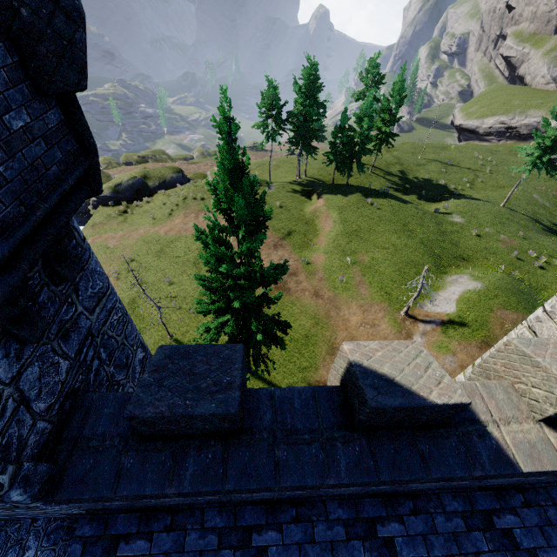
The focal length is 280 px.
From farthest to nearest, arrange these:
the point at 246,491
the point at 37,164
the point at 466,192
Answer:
the point at 466,192 → the point at 246,491 → the point at 37,164

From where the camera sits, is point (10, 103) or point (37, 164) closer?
point (10, 103)

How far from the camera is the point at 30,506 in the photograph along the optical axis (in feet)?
11.5

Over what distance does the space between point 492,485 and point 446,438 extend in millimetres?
1973

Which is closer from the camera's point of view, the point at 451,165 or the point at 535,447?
the point at 535,447

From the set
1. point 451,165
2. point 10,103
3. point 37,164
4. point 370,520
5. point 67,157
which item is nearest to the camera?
point 10,103

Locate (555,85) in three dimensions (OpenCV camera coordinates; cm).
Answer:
(5636, -3920, 5662)

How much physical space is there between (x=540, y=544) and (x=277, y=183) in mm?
38352

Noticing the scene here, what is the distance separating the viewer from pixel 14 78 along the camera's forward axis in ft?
8.89

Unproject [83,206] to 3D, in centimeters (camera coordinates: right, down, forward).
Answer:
(-2691, -993, 3853)

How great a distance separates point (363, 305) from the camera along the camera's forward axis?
21453 millimetres

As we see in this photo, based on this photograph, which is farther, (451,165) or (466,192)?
(451,165)

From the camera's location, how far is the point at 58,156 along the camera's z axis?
3314mm

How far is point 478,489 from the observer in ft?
16.9

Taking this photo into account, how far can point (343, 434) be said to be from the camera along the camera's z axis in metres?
4.14

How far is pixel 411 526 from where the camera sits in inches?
187

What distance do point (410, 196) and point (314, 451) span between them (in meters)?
41.3

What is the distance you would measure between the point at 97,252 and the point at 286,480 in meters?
33.0

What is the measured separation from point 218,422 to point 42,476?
221 cm

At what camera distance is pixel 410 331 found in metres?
19.2

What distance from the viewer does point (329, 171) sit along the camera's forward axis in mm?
41875

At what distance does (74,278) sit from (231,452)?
11.1ft

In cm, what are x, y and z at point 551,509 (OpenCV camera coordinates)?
(491, 416, 501)
